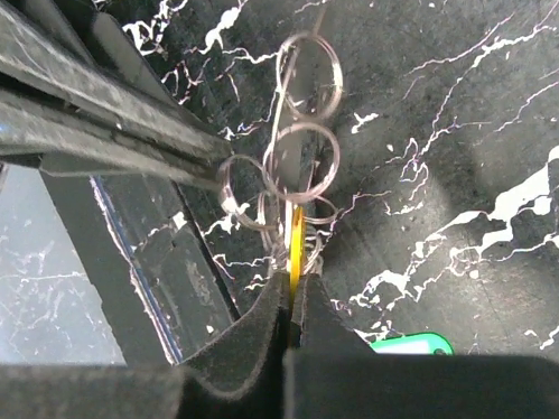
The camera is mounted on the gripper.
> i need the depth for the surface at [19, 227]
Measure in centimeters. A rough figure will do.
~44 centimeters
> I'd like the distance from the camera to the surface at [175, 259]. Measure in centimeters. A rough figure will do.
~33 centimeters
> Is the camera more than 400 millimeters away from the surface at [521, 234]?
No
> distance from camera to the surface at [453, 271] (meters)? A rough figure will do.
~0.22 meters
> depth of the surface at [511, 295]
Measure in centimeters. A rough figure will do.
~21 centimeters
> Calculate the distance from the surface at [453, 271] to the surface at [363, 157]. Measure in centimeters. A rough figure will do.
~7 centimeters
